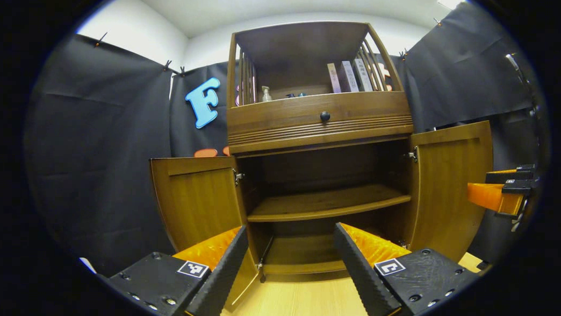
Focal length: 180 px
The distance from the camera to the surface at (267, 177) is 77.0 centimeters.
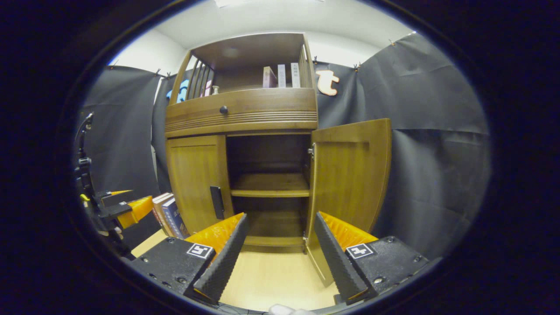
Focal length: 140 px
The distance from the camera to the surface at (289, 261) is 45.3 centimeters.
